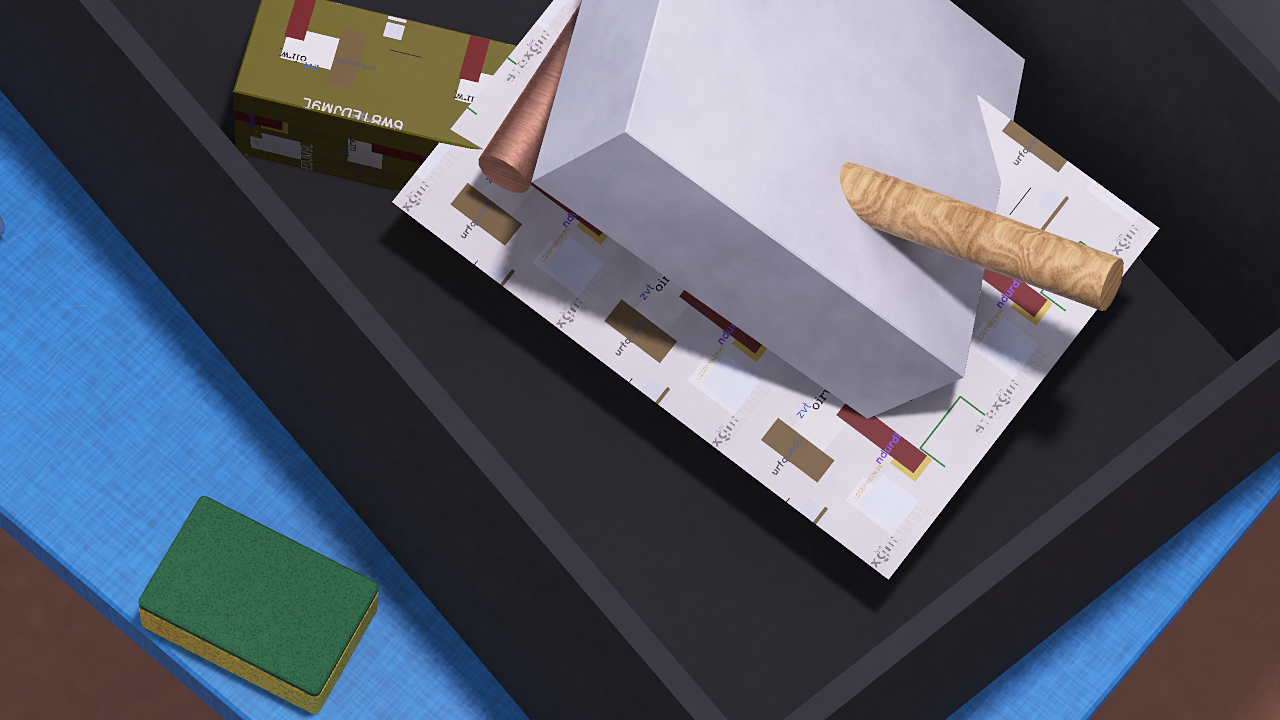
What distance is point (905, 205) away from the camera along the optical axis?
67.56 inches

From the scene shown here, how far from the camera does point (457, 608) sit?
1.773 m

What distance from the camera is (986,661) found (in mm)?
1750

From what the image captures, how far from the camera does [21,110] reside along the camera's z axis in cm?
188.3

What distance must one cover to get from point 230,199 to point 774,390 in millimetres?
287

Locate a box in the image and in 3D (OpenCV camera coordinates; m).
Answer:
(761, 156), at (0.054, -0.090, 1.698)

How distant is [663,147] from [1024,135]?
0.230 meters

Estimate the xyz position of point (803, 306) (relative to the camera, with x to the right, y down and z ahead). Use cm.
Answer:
(7.4, -2.4, 172.5)

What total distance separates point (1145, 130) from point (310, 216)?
40.9cm

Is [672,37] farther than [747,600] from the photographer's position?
No

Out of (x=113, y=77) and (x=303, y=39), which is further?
(x=303, y=39)

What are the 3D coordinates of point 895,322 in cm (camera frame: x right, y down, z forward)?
(11.5, -1.7, 172.4)

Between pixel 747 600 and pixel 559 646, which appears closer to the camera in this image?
pixel 559 646

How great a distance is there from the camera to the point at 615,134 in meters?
1.651

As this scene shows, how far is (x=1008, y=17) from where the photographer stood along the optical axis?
1.862m

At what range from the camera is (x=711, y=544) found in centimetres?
182.6

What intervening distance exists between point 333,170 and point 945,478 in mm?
343

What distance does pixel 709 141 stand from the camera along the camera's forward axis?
167.9cm
